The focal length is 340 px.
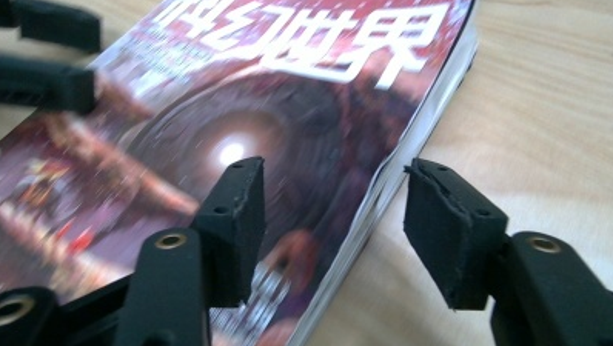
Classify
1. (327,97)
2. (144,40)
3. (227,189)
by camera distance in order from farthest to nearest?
(144,40) > (327,97) > (227,189)

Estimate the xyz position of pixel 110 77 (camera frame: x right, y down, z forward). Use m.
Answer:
(-0.107, -0.052, 0.182)

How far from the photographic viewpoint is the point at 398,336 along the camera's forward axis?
0.363 feet

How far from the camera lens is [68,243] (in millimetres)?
138

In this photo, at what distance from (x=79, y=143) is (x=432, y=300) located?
0.565ft

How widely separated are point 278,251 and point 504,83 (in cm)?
12.6

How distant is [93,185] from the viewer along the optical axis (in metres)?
0.150

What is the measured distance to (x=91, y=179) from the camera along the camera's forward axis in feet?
0.499

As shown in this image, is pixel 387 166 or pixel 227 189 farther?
pixel 387 166

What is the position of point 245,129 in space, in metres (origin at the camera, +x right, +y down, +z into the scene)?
(-0.027, -0.019, 0.147)

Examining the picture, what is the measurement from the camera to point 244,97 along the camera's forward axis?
157mm

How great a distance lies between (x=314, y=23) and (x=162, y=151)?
0.313 feet

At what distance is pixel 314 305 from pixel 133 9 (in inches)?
9.00

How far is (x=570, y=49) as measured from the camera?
0.505 feet

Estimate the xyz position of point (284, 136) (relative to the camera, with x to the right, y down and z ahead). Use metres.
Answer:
(-0.009, -0.015, 0.138)

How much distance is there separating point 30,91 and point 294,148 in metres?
0.121

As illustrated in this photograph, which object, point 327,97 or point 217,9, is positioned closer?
point 327,97

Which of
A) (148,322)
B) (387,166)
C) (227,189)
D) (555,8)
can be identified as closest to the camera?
(148,322)

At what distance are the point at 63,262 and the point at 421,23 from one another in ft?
0.563

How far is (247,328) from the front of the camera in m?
0.107

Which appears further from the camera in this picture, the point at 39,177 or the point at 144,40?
the point at 144,40

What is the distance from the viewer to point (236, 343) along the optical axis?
4.18 inches

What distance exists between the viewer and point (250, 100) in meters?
0.155
